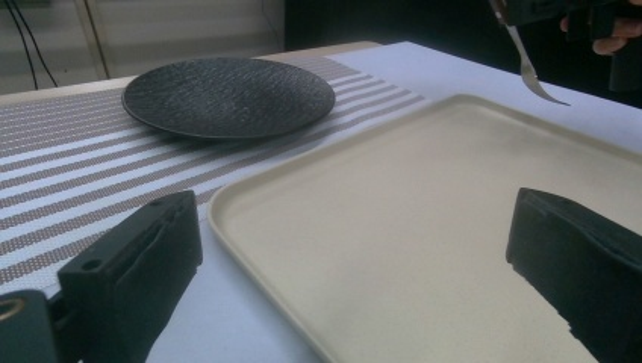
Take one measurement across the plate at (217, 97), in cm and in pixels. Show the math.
Real span ≈ 20.3 cm
Opposite edges: (123, 98), (333, 98)
Span in pixels = 333 - 123 = 210 px
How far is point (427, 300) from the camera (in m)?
0.18
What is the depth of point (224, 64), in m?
0.41
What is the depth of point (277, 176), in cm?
25.7
